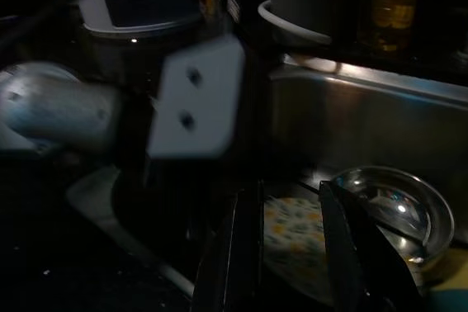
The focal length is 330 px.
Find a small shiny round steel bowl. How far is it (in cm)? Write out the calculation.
Location: (413, 216)
Edges: (367, 166), (444, 251)
Span in pixels = sqrt((444 - 367)^2 + (251 - 166)^2) = 115 px
Actual span ≈ 15.0 cm
Depth = focal length * actual span / span in pixels = 330 * 15.0 / 115 = 43.0 cm
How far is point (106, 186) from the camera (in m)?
0.299
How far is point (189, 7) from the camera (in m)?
0.635
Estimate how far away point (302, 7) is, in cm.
48.3
